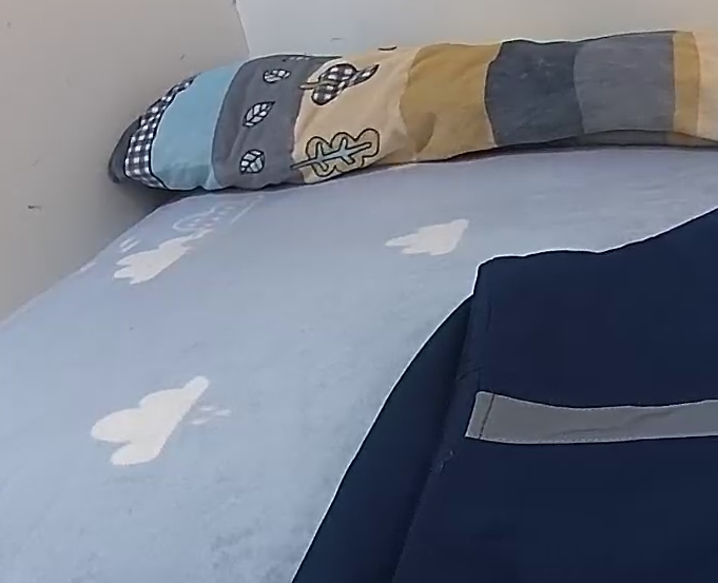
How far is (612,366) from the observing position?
242mm

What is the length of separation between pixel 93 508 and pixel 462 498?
247 millimetres

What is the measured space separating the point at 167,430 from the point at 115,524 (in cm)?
8.6

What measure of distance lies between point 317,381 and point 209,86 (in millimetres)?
720

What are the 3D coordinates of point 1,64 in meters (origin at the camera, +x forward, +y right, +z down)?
(0.841, -0.533, -0.371)

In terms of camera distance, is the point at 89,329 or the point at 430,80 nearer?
the point at 89,329

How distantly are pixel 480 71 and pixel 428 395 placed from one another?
609mm

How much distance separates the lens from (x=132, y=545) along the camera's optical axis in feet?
1.021

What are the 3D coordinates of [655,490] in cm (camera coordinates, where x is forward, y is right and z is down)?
(19.0, 9.7, 6.2)

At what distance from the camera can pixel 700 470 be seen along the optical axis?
19.0 centimetres

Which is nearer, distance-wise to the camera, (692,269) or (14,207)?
(692,269)

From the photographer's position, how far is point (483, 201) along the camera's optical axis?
0.655 metres

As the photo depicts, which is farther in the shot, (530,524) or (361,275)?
(361,275)

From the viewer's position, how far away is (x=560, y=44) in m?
0.743

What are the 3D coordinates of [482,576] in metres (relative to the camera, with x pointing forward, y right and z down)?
(0.181, 0.037, 0.085)

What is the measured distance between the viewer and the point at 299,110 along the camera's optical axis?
876 mm

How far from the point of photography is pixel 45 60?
3.004 feet

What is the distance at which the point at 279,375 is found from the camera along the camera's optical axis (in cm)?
43.2

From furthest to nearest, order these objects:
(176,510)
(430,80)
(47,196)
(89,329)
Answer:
1. (47,196)
2. (430,80)
3. (89,329)
4. (176,510)

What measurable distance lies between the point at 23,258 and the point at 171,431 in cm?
62.5

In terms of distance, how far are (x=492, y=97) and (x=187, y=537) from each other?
62.0 centimetres

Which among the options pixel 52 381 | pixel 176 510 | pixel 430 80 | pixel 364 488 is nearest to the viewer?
pixel 364 488

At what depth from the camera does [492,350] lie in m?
0.267
